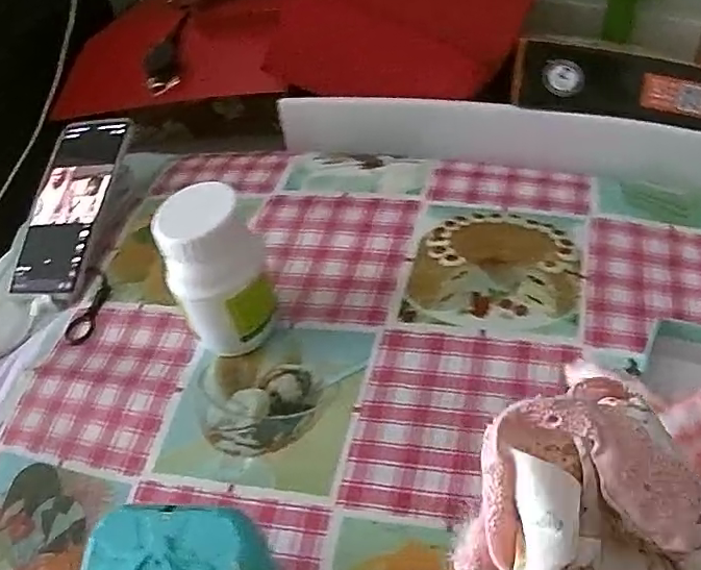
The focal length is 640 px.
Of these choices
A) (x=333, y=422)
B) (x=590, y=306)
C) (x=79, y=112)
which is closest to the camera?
(x=333, y=422)

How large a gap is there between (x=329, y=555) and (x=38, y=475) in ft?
0.669

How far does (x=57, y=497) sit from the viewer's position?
1.151ft

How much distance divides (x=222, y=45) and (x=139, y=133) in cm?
22.0

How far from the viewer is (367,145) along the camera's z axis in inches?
22.65

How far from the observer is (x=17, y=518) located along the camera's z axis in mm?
343

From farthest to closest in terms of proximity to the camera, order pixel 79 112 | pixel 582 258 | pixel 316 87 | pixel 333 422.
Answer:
pixel 79 112 → pixel 316 87 → pixel 582 258 → pixel 333 422

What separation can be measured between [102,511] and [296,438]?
0.414 ft

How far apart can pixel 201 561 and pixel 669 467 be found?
17.7 centimetres

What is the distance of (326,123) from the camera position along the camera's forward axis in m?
0.578

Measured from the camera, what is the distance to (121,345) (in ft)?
1.424

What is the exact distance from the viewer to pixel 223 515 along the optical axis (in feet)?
0.763

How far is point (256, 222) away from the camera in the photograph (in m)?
0.495

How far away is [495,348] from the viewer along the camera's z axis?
14.81 inches

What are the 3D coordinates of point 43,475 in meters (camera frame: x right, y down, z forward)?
(-0.202, 0.103, 0.362)

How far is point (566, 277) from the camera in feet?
1.343

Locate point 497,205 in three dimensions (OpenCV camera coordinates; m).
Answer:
(0.106, -0.060, 0.467)

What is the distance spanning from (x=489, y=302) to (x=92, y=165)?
357mm

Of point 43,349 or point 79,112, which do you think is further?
point 79,112

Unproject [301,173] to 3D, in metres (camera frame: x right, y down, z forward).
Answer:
(-0.043, -0.093, 0.529)

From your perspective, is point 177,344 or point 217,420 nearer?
point 217,420

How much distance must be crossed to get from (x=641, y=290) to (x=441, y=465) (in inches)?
7.27
